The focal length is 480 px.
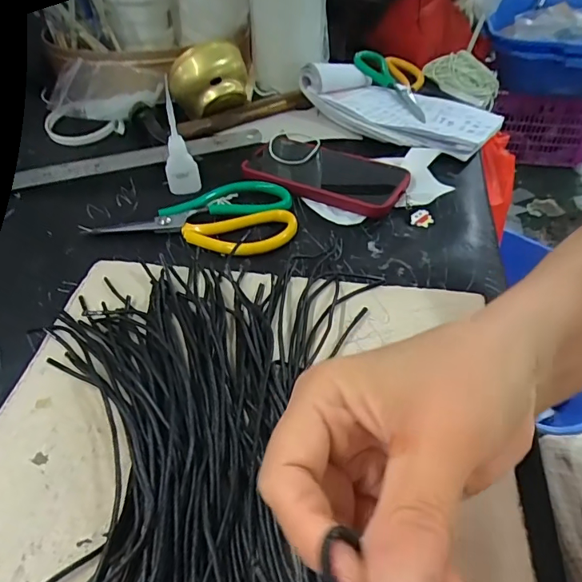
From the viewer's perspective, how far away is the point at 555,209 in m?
1.852

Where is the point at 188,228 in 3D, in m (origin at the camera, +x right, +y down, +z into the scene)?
(-0.095, -0.058, 0.442)

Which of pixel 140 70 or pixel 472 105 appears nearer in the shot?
pixel 140 70

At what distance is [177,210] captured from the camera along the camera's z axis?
458 millimetres

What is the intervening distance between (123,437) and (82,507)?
0.039m

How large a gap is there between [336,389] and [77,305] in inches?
9.73

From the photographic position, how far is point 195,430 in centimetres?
26.3

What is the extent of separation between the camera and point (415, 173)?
1.633 feet

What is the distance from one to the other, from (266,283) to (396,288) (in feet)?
0.316

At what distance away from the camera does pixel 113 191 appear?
19.56 inches

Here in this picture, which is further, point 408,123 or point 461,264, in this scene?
point 408,123

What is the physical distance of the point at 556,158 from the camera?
2.128 meters

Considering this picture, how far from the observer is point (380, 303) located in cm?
34.2

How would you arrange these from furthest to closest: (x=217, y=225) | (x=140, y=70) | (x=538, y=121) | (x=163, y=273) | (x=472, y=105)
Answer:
(x=538, y=121), (x=472, y=105), (x=140, y=70), (x=217, y=225), (x=163, y=273)

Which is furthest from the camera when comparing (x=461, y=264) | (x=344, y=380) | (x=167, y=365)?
(x=461, y=264)

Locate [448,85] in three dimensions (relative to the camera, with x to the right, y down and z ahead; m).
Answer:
(0.226, -0.296, 0.683)

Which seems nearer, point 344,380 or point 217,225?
point 344,380

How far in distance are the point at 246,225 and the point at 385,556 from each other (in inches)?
13.83

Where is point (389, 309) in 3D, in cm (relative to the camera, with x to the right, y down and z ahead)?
(7.0, 1.3, 33.7)

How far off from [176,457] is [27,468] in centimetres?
8.5

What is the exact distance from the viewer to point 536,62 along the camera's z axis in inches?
67.69

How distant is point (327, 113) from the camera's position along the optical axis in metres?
0.582

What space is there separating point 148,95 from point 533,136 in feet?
6.609
